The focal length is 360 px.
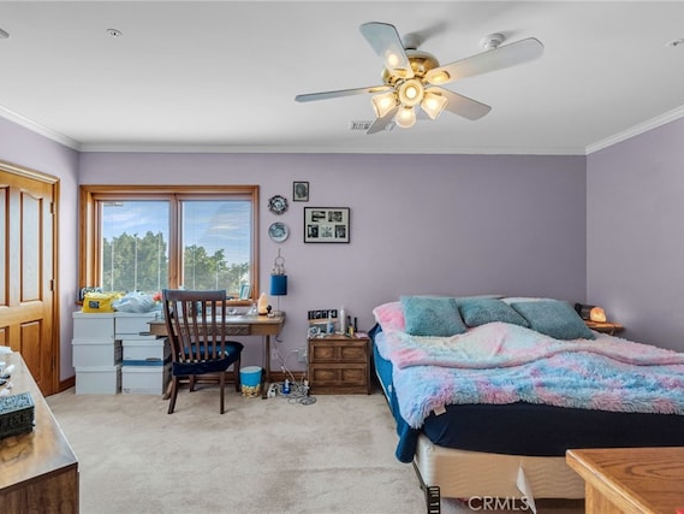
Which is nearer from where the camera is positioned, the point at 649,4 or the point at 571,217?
the point at 649,4

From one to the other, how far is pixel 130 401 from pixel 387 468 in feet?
7.96

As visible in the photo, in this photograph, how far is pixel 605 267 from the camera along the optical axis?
3.74m

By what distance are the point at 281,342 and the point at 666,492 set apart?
11.4ft

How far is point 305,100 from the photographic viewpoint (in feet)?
6.31

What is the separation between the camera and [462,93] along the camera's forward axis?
2558 millimetres

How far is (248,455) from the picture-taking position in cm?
235

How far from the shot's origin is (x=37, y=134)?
3.17 metres

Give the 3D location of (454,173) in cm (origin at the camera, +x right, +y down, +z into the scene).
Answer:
(123, -90, 392)

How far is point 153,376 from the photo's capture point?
3404mm

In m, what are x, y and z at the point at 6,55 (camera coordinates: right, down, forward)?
(-1.96, -1.17, 2.04)

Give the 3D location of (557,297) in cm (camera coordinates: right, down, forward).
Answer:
(236, 45, 397)

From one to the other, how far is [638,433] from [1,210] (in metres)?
4.45

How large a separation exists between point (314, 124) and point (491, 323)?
2322 mm

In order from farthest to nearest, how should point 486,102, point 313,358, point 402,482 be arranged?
point 313,358
point 486,102
point 402,482

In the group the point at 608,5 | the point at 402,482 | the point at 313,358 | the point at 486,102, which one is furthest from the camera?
the point at 313,358

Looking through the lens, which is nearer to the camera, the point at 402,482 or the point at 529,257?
the point at 402,482

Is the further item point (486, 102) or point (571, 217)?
point (571, 217)

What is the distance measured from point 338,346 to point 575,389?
6.53 feet

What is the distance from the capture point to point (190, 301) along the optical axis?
3.00 meters

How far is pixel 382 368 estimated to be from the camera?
2991 millimetres

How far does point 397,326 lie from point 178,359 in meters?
1.93

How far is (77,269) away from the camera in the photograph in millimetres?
3697
